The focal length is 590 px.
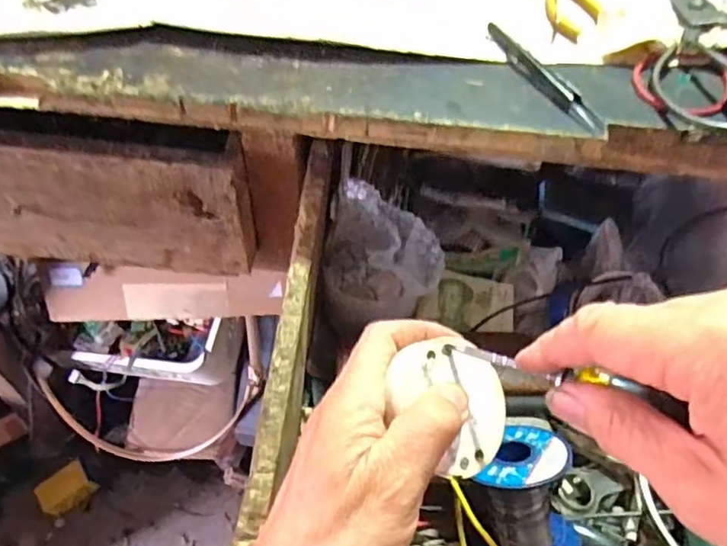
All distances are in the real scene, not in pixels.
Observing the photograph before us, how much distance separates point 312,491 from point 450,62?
0.270 m

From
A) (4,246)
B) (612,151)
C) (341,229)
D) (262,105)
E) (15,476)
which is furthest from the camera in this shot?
(15,476)

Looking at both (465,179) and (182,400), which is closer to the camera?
(465,179)

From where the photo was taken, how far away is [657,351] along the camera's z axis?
184 millimetres

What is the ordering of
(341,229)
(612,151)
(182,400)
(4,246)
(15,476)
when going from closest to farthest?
(612,151) < (341,229) < (4,246) < (182,400) < (15,476)

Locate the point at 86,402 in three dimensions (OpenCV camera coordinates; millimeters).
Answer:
(-442, 206, 942)

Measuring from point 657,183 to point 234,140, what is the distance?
345mm

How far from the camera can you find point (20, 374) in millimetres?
860

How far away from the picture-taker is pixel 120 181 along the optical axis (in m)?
0.432

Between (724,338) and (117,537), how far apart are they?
102.0 cm

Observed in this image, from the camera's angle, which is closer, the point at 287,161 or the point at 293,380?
the point at 293,380

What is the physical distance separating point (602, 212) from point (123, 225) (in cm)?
40.0

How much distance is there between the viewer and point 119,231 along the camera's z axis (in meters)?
0.487

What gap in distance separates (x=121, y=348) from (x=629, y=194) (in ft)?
2.215

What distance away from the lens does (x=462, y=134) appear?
0.347 metres

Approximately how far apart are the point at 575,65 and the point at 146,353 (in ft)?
2.208

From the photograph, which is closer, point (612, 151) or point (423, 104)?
point (423, 104)

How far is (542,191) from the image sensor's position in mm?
483

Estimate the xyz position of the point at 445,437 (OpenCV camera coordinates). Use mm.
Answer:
(33, 67, 244)

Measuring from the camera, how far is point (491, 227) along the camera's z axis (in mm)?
461

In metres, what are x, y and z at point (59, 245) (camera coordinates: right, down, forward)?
(-0.263, -0.023, 0.508)

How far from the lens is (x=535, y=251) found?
45.8 cm

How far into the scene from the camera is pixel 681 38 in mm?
380
